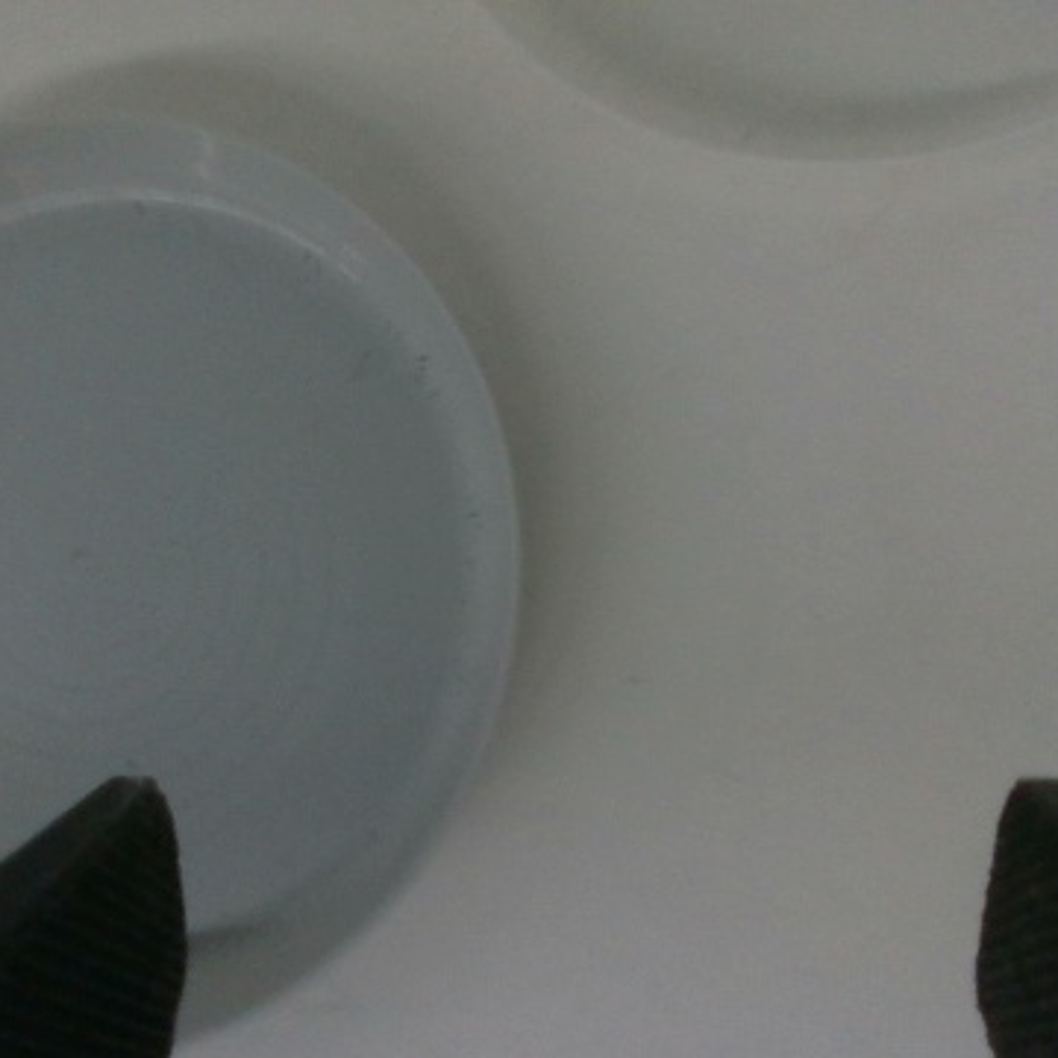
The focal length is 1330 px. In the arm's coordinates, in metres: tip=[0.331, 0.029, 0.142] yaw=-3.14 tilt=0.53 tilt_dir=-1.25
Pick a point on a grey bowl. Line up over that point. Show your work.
Grey bowl: at (72, 559)
Spot straight below the gripper: (676, 801)
Gap right in the image ~ -0.123 m
Gap up in the image ~ 0.047 m
Image right, in the arm's axes = (cos(yaw), sin(yaw)) = (cos(-3.14), sin(-3.14)) = (-1.000, -0.002)
Image up, in the arm's axes = (-sin(yaw), cos(yaw)) = (0.002, -1.000)
Move = gap right * image right + gap up * image up = -0.123 * (-1.000, -0.002) + 0.047 * (0.002, -1.000) = (0.123, -0.047) m
New position = tip + move = (0.331, 0.029) + (0.123, -0.047) = (0.454, -0.018) m
Length of the move = sqrt(0.123**2 + (-0.047)**2) = 0.132 m
Lined up before the move (within 0.02 m)? 0.132 >= 0.02, so no
